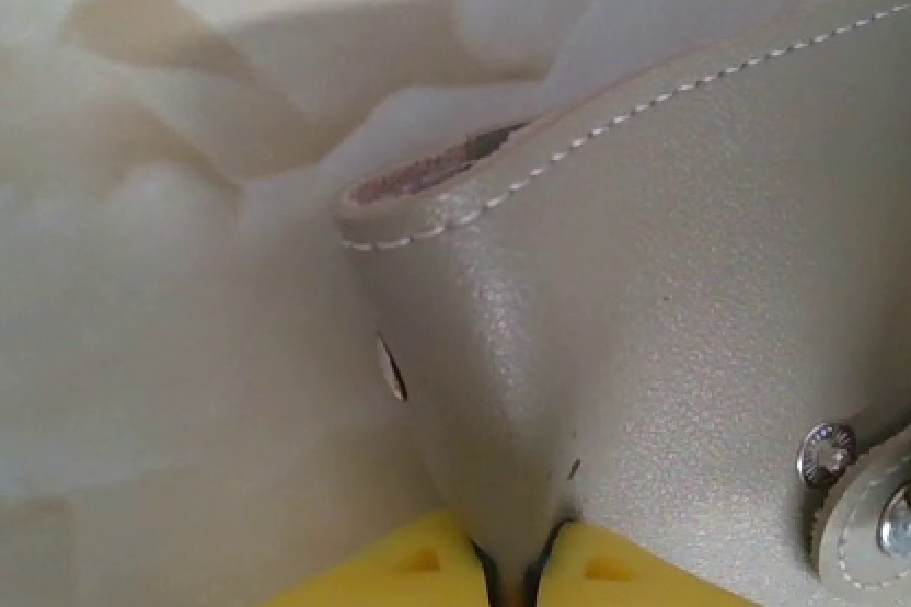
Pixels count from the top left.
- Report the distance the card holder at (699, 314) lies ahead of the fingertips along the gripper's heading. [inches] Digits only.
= 0.3
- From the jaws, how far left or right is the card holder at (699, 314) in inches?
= right by 0.7
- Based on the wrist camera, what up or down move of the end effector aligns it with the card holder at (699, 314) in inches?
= up by 1.1
